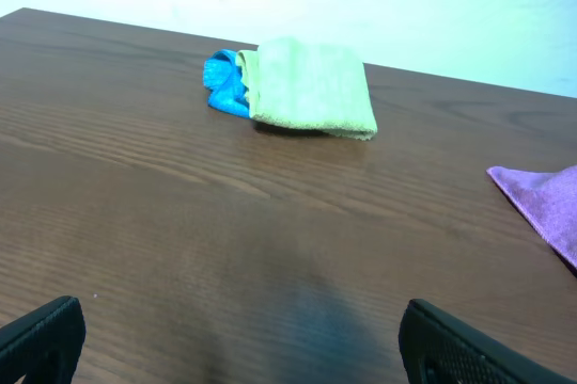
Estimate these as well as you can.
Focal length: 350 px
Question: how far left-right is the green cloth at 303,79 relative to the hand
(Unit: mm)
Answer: right: 71

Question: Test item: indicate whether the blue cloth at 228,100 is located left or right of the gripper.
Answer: left

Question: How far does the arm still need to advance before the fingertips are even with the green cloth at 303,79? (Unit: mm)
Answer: 327

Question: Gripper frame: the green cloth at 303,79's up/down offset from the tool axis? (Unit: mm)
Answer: up: 16

